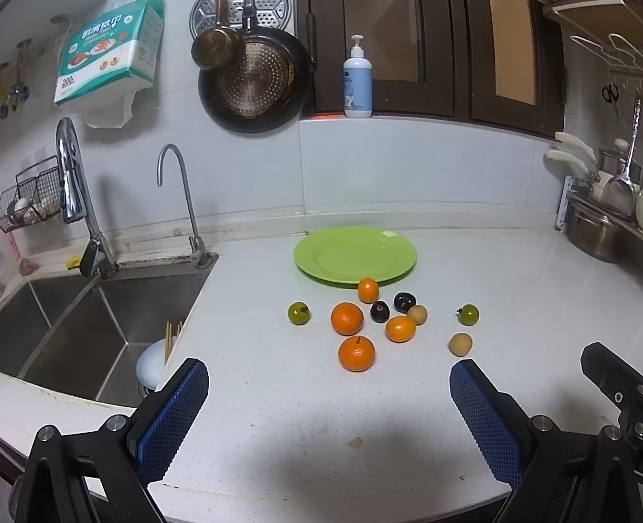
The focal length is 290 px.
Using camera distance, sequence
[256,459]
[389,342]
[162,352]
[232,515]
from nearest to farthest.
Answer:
1. [232,515]
2. [256,459]
3. [389,342]
4. [162,352]

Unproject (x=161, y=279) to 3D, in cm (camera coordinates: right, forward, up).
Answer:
(-33.3, 54.4, -3.3)

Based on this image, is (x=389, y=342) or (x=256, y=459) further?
(x=389, y=342)

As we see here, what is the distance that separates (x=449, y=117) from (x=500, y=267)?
37.3cm

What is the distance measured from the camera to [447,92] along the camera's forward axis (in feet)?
1.839

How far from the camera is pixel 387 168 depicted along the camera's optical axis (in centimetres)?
59.0

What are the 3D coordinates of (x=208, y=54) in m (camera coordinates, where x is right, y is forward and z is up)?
(-0.191, 0.380, 0.352)

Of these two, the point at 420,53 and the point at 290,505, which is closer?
the point at 290,505

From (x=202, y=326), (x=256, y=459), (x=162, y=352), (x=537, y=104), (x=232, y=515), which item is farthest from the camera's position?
(x=537, y=104)

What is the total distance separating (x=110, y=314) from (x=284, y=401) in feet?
1.863

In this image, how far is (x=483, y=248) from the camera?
550 mm

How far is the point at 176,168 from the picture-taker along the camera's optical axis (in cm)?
56.5

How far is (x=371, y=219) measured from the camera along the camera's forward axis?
0.629m

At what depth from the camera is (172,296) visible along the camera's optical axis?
56.2 centimetres

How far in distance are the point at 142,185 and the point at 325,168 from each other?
1.379 ft

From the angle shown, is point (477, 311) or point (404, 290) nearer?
point (477, 311)

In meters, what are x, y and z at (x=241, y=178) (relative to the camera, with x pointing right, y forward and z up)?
(-0.169, 0.587, 0.176)

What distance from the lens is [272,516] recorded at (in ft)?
0.536

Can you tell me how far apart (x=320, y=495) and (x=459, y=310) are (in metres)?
0.283

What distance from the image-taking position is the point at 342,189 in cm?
60.9

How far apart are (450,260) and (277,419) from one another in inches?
16.19

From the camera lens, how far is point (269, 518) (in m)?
0.161

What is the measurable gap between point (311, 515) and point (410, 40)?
0.823m
